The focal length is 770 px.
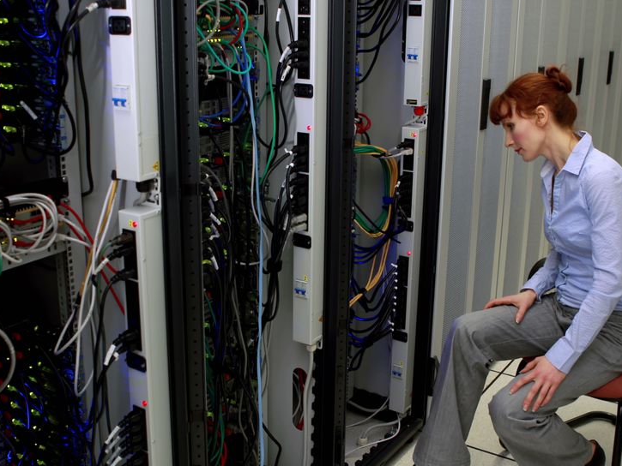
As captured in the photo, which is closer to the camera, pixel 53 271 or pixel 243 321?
pixel 53 271

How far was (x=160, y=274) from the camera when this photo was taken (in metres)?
1.78

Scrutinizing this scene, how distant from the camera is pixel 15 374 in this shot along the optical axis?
6.48 ft

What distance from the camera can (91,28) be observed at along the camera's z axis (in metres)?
1.74

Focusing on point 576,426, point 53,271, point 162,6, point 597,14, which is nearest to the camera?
point 162,6

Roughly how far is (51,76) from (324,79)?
731mm

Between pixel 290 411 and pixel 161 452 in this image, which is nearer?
pixel 161 452

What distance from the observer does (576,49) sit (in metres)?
3.64

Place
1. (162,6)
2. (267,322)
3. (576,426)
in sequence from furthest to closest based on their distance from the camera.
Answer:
(576,426)
(267,322)
(162,6)

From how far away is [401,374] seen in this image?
2912 mm

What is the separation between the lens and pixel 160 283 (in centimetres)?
178

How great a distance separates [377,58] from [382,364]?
1195mm

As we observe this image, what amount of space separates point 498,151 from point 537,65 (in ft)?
1.39

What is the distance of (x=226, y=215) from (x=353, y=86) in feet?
1.65

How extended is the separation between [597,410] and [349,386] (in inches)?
38.0

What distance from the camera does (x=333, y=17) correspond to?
208cm

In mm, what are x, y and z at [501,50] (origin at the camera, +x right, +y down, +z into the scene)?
(708, -682, 2918)

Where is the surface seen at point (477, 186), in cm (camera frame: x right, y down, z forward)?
(63, -18, 299)

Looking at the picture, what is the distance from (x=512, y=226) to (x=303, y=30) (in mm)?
1699

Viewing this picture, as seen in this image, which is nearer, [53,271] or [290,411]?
[53,271]

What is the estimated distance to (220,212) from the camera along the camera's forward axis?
2127mm

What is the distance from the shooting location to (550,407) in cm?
214

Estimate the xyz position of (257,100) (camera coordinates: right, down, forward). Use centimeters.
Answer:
(-16, -39, 228)
